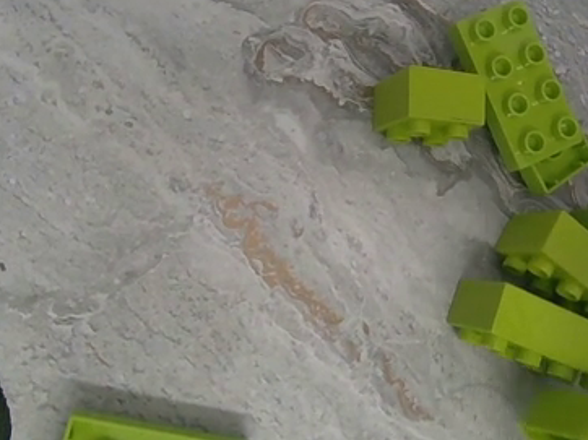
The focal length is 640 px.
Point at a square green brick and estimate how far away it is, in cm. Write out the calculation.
Location: (431, 104)
Edge pixels: (374, 105), (484, 105)
Size in pixels = 484 - 374 = 110 px
Actual size: about 4.2 cm
Distance from the camera = focal length * actual size / size in pixels = 640 * 4.2 / 110 = 24.4 cm
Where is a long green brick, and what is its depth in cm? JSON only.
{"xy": [543, 244], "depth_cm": 24.1}
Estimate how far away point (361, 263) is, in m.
0.25
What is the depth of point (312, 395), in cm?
23.7
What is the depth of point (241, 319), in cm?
23.2
